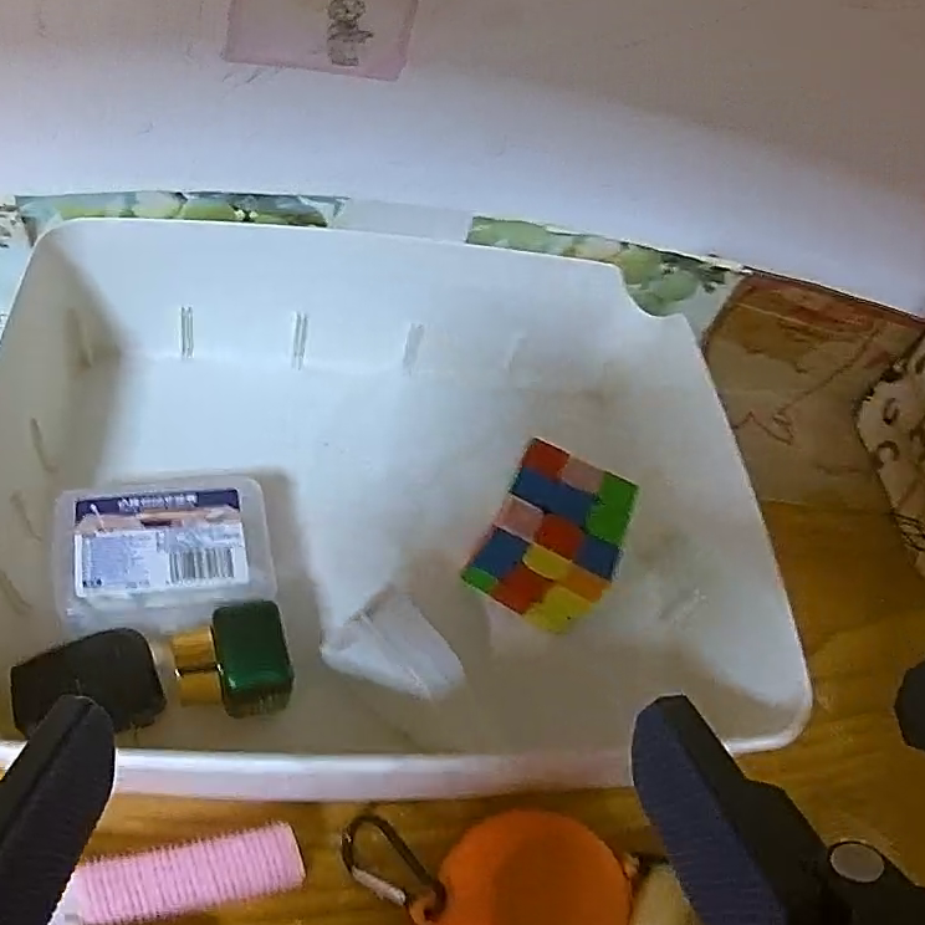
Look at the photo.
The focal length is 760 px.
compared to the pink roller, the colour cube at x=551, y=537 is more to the right in this shot.
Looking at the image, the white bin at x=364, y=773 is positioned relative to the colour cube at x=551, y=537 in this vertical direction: down.
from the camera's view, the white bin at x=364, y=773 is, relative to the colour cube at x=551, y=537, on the left.
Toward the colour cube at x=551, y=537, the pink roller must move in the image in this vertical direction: up.
